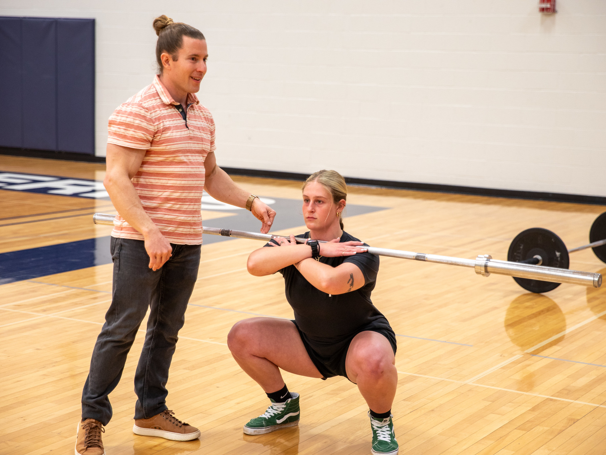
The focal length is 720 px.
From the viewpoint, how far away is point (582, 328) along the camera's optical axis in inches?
165

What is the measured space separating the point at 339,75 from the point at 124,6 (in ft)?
13.0

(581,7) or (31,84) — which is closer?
(581,7)

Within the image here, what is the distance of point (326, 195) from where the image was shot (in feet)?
8.23

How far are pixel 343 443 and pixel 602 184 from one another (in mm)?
7849

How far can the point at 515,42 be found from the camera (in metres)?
9.60

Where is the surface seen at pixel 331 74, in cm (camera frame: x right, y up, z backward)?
(44, 230, -1080)

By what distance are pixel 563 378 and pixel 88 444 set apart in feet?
7.08

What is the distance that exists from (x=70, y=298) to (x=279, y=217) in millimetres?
3516

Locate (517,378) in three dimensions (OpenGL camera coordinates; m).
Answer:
(1.01, -0.71, -3.35)

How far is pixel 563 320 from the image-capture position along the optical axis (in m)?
4.35

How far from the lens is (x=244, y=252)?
6.11m

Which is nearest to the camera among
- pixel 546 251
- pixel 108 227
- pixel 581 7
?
pixel 546 251

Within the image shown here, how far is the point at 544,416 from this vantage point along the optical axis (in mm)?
2880

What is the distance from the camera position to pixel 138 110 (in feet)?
7.65

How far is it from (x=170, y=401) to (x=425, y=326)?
1754 millimetres

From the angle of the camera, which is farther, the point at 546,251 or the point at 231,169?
the point at 231,169

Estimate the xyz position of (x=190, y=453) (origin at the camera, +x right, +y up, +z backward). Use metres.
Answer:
(-0.39, -0.79, -2.51)

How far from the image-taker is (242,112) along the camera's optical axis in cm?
1151

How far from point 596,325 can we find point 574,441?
71.2 inches

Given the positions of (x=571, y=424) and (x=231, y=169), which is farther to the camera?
(x=231, y=169)

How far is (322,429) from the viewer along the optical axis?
108 inches

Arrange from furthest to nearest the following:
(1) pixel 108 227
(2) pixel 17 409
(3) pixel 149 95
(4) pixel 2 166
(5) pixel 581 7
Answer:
(4) pixel 2 166, (5) pixel 581 7, (1) pixel 108 227, (2) pixel 17 409, (3) pixel 149 95
